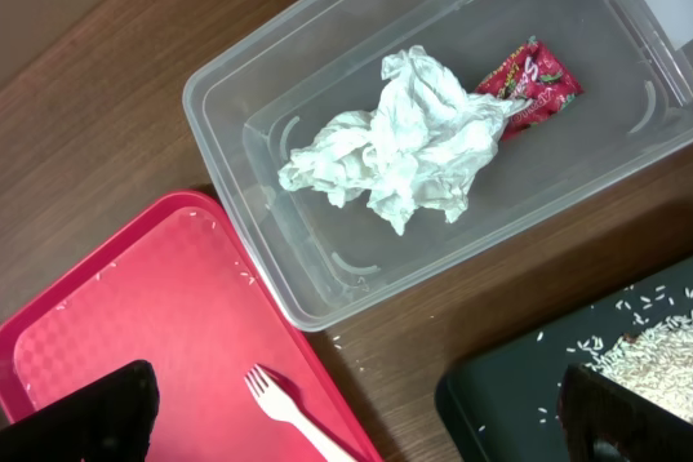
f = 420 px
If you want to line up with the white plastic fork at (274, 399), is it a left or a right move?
Going by the photo, left.
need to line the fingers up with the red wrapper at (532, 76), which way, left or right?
Right.
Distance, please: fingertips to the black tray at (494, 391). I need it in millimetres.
Around 270 millimetres to the black tray at (494, 391).
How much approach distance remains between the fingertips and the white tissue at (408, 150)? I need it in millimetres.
The white tissue at (408, 150) is 228 millimetres ahead.
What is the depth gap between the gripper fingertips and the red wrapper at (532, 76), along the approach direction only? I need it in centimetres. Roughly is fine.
25 centimetres or so.
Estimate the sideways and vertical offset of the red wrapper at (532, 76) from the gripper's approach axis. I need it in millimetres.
You'd move 127 millimetres to the right and 45 millimetres up.
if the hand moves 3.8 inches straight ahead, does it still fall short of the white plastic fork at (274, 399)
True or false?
True
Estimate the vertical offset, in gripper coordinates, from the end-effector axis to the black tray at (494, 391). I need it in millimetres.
In the end effector's frame, the vertical correction needed to align with the black tray at (494, 391) is 179 millimetres down.
